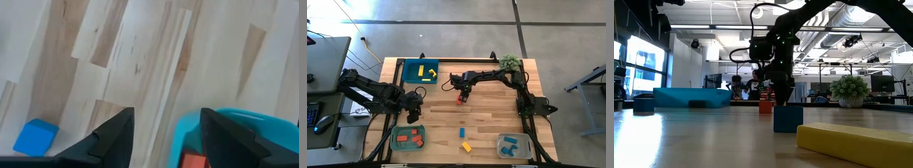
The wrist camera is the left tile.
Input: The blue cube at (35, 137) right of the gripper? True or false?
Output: false
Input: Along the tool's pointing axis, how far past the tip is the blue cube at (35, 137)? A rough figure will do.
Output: 8 centimetres
